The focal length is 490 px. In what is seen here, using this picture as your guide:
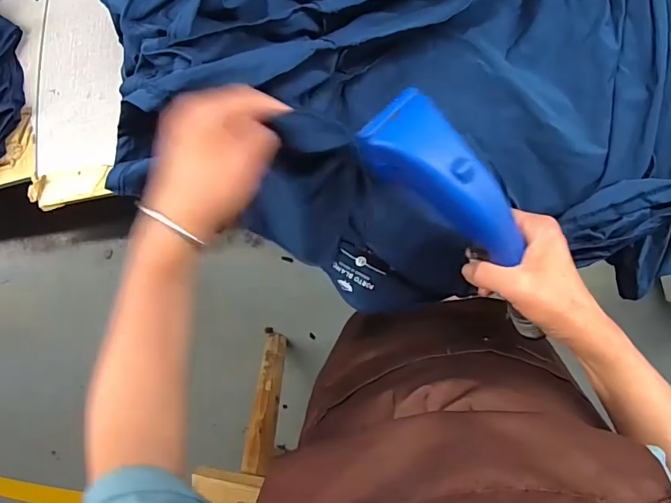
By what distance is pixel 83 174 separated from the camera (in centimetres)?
57.1

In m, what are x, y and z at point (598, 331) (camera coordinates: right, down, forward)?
(0.196, 0.062, 0.324)

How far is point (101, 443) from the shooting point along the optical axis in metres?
0.315

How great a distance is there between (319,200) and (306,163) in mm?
35

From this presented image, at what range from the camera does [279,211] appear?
390mm

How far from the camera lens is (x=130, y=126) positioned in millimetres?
369

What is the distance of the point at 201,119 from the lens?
0.308 metres

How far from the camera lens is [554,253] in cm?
33.1

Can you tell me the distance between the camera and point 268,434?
92.9 cm

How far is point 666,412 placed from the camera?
30.2cm

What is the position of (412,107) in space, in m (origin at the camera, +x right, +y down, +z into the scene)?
(0.052, -0.099, 0.320)

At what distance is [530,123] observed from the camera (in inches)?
16.49

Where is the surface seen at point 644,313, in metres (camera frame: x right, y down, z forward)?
(0.933, 0.199, 1.254)
